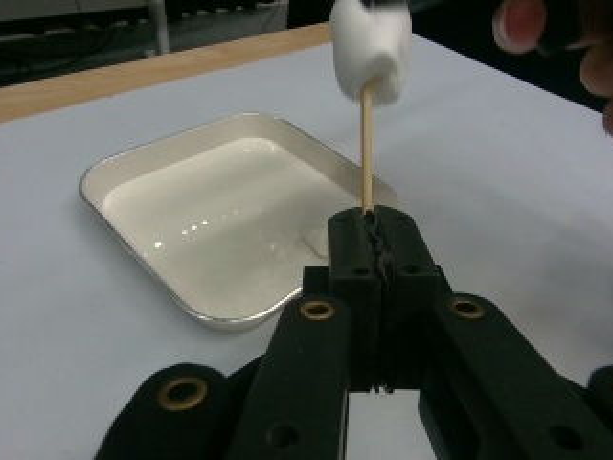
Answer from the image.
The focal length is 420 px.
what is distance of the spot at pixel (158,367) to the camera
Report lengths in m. Its depth is about 0.189 meters.
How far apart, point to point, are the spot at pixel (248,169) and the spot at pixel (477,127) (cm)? Just about 22.5 centimeters.
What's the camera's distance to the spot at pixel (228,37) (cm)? About 203.4 centimeters.
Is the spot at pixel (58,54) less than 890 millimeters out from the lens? no
